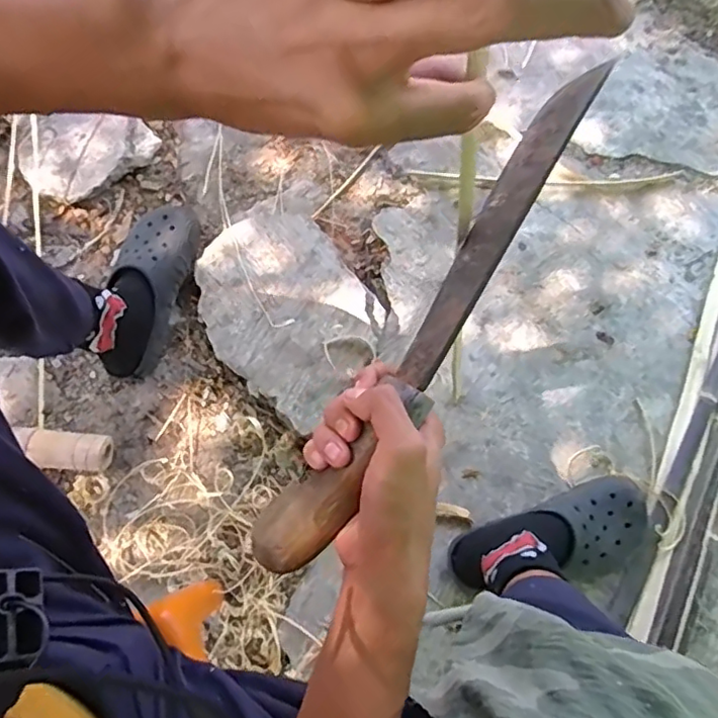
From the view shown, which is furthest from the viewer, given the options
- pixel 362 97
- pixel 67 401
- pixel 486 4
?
pixel 67 401

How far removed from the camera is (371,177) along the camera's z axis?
108.0 cm

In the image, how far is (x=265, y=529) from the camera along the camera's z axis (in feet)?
1.241

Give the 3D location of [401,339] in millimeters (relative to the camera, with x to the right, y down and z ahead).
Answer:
(69, -32, 956)

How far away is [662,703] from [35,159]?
45.14 inches

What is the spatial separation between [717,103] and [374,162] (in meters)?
0.688

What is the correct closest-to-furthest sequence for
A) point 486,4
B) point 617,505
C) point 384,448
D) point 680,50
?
point 486,4 < point 384,448 < point 617,505 < point 680,50

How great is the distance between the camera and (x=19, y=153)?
3.419 feet

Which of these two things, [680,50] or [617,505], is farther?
[680,50]

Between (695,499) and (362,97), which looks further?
(695,499)

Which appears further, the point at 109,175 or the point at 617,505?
the point at 109,175

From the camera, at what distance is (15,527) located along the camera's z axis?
0.508m

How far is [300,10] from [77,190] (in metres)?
0.956

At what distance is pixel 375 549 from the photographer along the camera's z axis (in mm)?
335

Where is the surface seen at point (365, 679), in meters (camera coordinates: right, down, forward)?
(0.004, 0.177, 0.328)

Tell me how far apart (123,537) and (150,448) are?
131mm

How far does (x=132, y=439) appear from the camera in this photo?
0.888 meters

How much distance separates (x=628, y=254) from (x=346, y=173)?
0.519 meters

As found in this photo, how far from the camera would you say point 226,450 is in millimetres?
908

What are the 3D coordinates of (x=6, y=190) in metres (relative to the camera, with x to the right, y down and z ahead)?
(-0.620, -0.296, 1.036)

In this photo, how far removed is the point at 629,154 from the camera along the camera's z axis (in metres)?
1.116

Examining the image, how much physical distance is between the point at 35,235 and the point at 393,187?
616mm

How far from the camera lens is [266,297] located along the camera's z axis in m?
0.926
